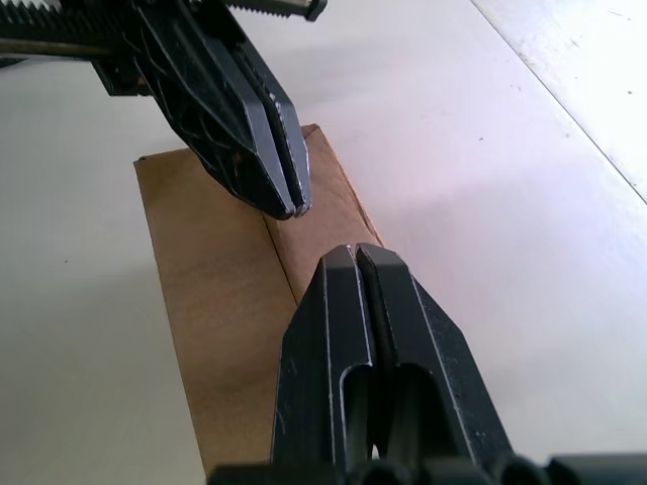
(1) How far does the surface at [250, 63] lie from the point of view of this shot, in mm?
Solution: 110 millimetres or so.
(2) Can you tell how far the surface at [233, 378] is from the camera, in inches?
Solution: I'd say 4.0 inches.
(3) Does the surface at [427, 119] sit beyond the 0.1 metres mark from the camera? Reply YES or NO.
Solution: YES
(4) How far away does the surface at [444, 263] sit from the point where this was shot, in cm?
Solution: Looks like 18.1 centimetres.
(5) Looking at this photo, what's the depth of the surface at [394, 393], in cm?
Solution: Roughly 6.1 centimetres from the viewpoint.
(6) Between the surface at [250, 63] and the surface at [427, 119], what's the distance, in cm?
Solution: Somewhere around 14.0 centimetres.
